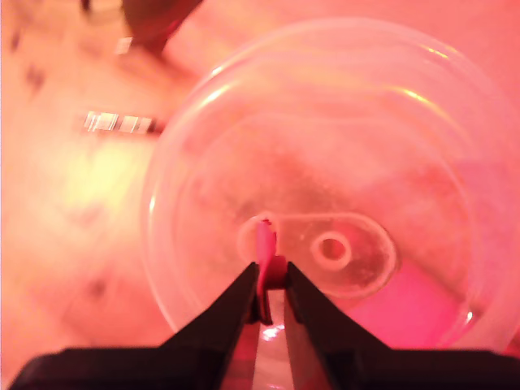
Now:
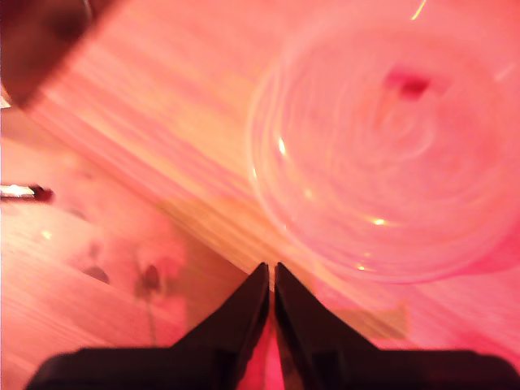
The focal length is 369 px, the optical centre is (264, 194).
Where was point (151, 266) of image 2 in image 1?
[248, 202]
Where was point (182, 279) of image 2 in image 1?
hidden
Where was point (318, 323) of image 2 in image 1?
on the gripper
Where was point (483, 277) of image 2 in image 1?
out of view
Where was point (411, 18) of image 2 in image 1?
out of view
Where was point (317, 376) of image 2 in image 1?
on the gripper
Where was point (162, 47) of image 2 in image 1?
out of view
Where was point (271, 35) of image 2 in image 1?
out of view
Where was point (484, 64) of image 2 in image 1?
out of view
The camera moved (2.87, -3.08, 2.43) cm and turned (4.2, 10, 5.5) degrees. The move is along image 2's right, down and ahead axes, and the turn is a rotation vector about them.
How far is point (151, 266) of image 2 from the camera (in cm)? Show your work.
Match in image 1: (248, 202)
Lens distortion: small
Without the rotation = (248, 202) rotated by (-4.2, -10, -5.5) degrees = (184, 234)
Parallax in x = 184 - 151 = 33 px
Pixels from centre = 184 - 264 = -80 px
Depth = (focal length * move right - pixels from centre * move ahead) / parallax = (369 * 2.87 - (-80) * 2.43) / 33 = (1059.03 - (-194.4)) / 33 = 1253.43 / 33 = 38.0 cm
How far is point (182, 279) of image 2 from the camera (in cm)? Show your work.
Match in image 1: hidden, so can't triangulate
Depth ≈ 37.7 cm
